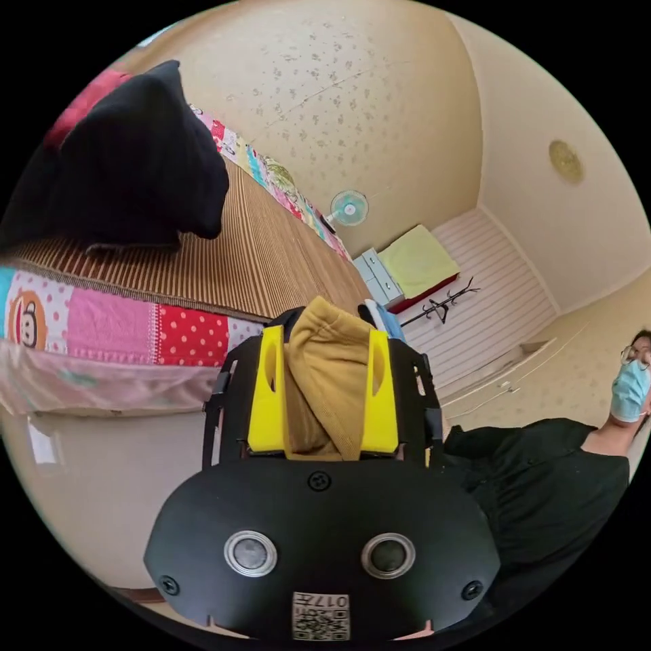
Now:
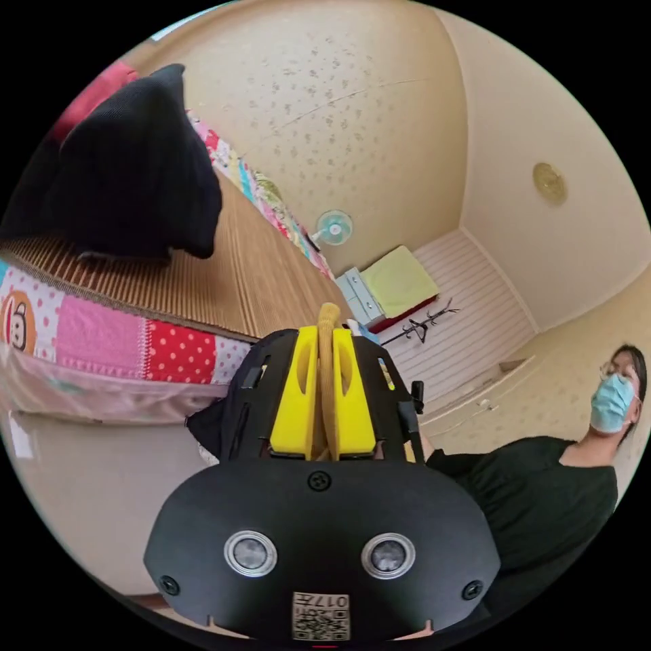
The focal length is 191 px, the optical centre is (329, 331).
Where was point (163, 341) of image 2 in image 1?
[173, 325]
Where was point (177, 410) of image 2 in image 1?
[194, 395]
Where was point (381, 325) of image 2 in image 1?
[400, 306]
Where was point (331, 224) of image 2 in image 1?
[346, 205]
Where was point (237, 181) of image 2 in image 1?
[246, 167]
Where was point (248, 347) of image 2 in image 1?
[261, 327]
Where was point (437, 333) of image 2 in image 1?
[457, 314]
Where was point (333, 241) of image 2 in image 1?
[349, 222]
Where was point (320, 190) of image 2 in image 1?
[331, 171]
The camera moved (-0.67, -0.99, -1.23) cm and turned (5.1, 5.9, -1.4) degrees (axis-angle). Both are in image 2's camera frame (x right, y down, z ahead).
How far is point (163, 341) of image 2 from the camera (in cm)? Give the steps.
Same point in image 1: (173, 325)
Lens distortion: too large to triangulate
Depth by eye: about 19.1 cm
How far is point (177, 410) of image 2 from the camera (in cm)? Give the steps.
Same point in image 1: (194, 395)
Lens distortion: too large to triangulate
Depth by eye: about 29.6 cm
